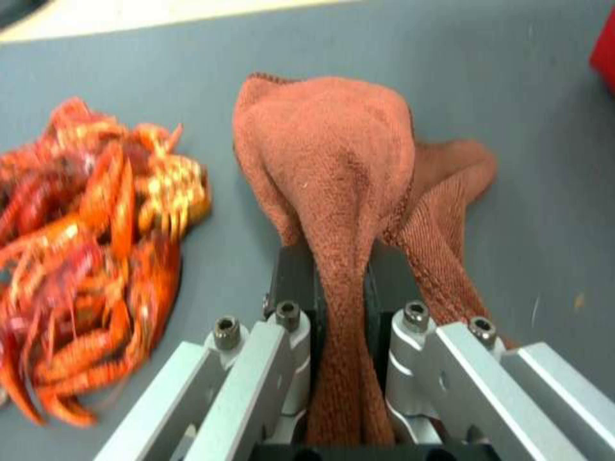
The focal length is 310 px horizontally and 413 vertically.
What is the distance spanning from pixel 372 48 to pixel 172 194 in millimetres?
206

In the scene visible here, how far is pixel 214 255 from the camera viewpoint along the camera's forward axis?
0.200 meters

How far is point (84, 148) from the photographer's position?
0.212 metres

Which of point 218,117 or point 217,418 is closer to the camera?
point 217,418

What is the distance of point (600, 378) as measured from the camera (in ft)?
0.422

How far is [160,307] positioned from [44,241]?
6.9 cm

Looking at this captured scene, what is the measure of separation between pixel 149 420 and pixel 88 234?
141mm

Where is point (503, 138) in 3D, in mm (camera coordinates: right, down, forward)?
(128, -46, 203)

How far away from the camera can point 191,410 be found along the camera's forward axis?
72 mm

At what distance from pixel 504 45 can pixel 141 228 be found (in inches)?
11.43

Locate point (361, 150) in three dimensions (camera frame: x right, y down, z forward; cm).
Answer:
(2.1, -2.3, 12.0)

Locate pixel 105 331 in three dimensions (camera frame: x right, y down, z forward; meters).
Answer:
(-0.100, 0.037, 0.154)

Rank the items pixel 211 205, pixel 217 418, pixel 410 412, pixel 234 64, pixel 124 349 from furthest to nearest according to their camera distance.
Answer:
pixel 234 64 > pixel 211 205 > pixel 124 349 > pixel 410 412 > pixel 217 418

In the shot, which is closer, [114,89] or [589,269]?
[589,269]

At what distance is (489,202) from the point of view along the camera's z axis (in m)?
0.181

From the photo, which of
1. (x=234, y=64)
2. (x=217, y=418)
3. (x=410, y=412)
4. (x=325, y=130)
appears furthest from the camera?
(x=234, y=64)

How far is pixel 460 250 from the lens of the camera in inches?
6.22

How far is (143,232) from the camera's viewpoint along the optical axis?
0.182 meters

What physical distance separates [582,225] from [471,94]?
0.103 m

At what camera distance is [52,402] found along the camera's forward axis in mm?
152

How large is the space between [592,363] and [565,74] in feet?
0.551

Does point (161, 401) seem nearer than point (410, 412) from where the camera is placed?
Yes

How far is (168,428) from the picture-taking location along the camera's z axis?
0.064 meters
